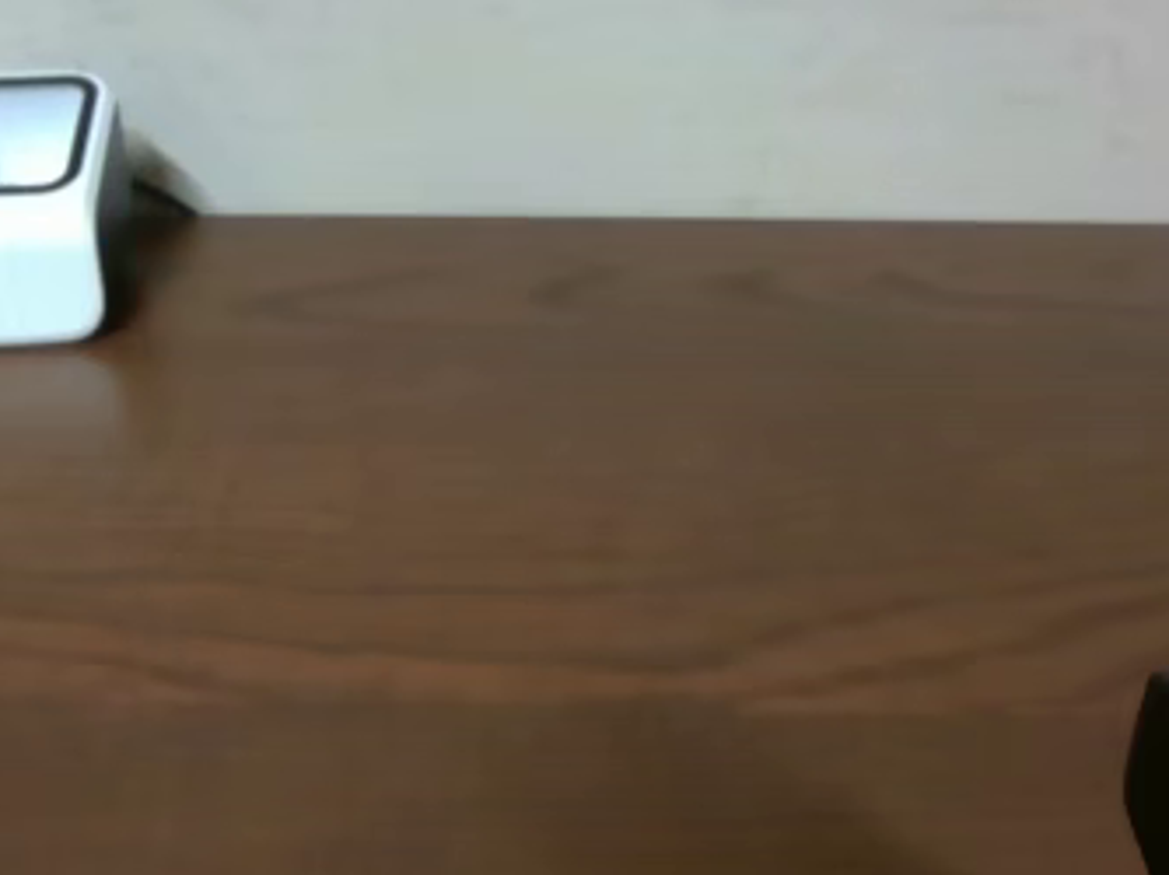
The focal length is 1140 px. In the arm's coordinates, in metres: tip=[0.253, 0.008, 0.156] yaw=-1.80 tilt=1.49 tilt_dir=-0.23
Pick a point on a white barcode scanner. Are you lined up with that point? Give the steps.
White barcode scanner: at (12, 194)
Where the gripper would land if it went straight down: below the image
Error right in the image ≈ -0.210 m
Error up in the image ≈ 0.379 m
Image right, in the arm's axes = (cos(yaw), sin(yaw)) = (cos(-1.80), sin(-1.80)) = (-0.227, -0.974)
Image up, in the arm's axes = (-sin(yaw), cos(yaw)) = (0.974, -0.227)
Move = error right × image right + error up × image up = -0.210 × (-0.227, -0.974) + 0.379 × (0.974, -0.227) = (0.417, 0.119) m
Target = tip + move = (0.253, 0.008) + (0.417, 0.119) = (0.670, 0.127) m
Length of the move = √(0.417² + 0.119²) = 0.434 m
Lined up (within 0.02 m)? 0.434 ≥ 0.02, so no
